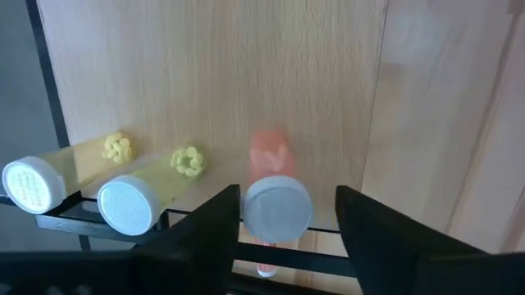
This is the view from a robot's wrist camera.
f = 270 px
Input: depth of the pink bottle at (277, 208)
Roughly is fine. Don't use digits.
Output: One hundred one millimetres.
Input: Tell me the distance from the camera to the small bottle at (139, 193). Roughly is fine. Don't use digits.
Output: One hundred eight millimetres.
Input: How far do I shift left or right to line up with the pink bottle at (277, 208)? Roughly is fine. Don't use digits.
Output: Five millimetres left.
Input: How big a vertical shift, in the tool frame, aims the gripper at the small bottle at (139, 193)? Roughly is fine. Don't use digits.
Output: One millimetre up.
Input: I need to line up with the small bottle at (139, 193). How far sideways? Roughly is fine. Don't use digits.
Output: Sixty-one millimetres left.
